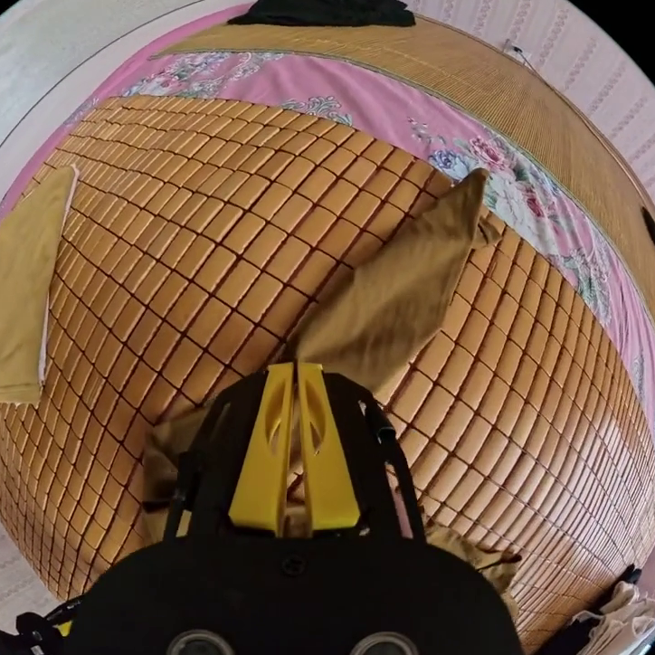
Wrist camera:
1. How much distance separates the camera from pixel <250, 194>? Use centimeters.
19.7
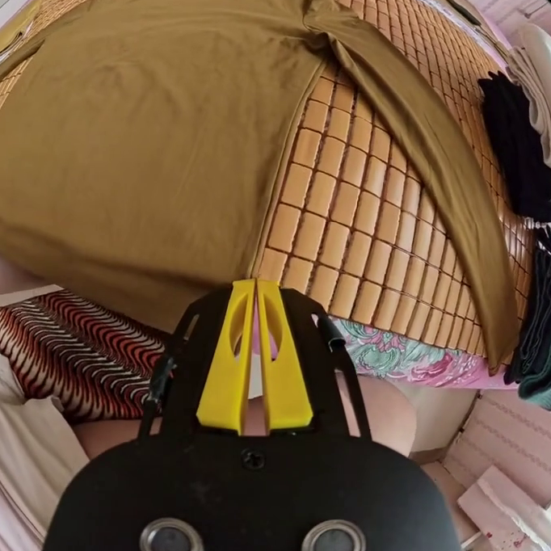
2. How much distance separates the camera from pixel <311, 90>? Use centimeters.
19.2
